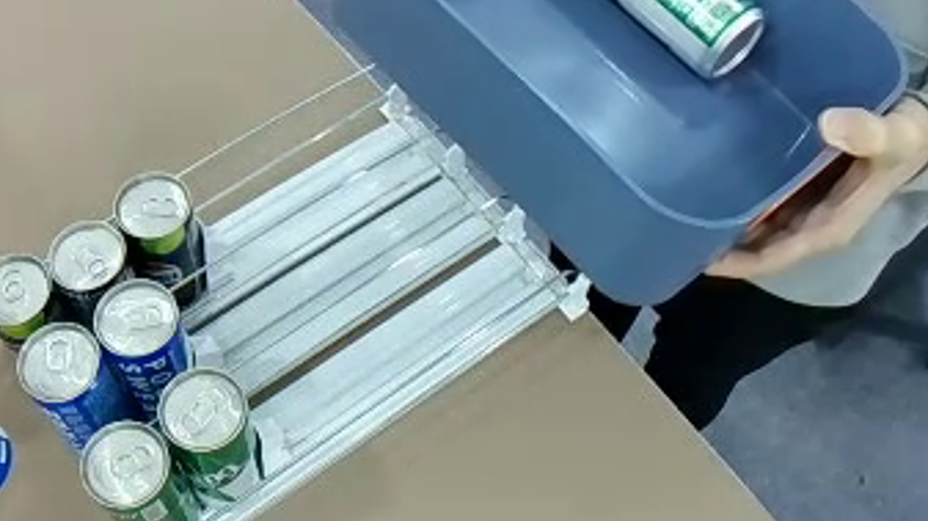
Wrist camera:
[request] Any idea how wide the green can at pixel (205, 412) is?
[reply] 47 mm
